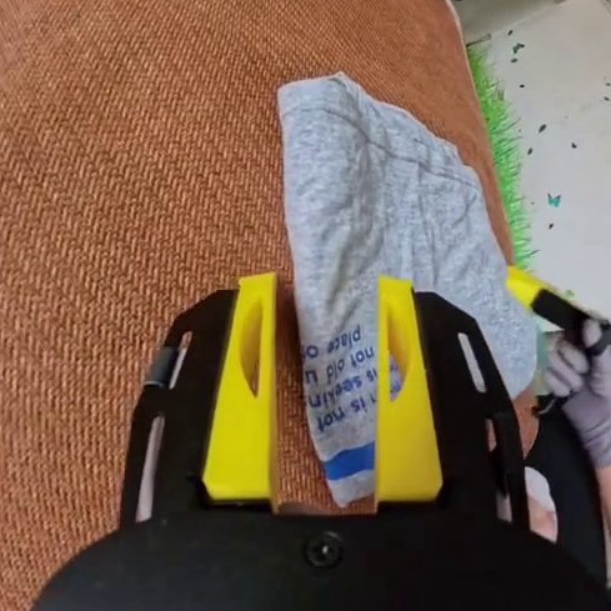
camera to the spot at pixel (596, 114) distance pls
156.0cm
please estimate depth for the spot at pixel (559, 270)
187.7cm
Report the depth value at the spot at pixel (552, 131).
183.3cm
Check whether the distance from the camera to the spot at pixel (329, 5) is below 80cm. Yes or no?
yes
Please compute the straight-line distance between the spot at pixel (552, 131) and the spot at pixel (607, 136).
39.6cm
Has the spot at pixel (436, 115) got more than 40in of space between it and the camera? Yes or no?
no
